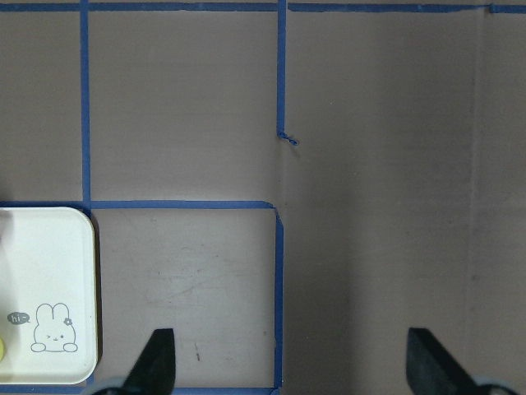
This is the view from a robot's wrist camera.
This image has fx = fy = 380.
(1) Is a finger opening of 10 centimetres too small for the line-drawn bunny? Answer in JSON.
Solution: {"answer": false}
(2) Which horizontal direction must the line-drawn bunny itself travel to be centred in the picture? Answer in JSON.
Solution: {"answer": "right"}
